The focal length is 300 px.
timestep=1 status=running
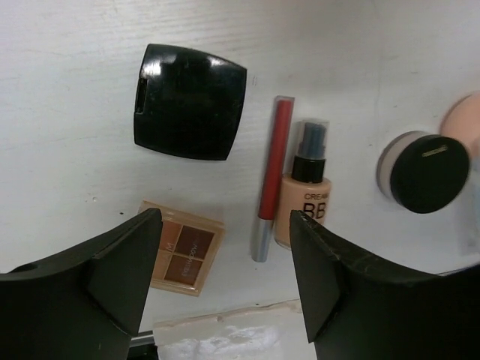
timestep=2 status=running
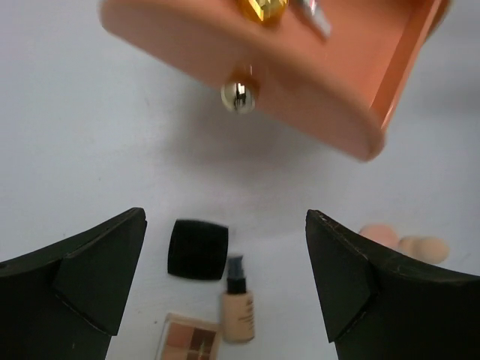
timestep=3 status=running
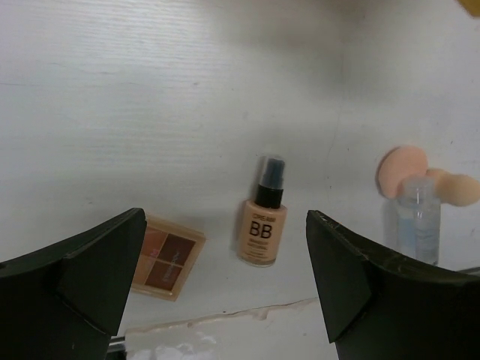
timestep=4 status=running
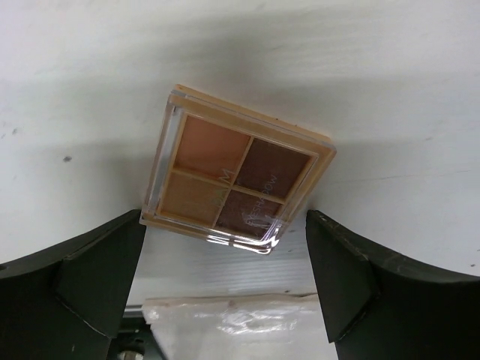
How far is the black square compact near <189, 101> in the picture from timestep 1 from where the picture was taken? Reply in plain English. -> The range from the camera to the black square compact near <189, 101> in the picture from timestep 1 is 7.2 inches.
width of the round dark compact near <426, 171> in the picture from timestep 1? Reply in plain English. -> The width of the round dark compact near <426, 171> in the picture from timestep 1 is 2.6 inches.
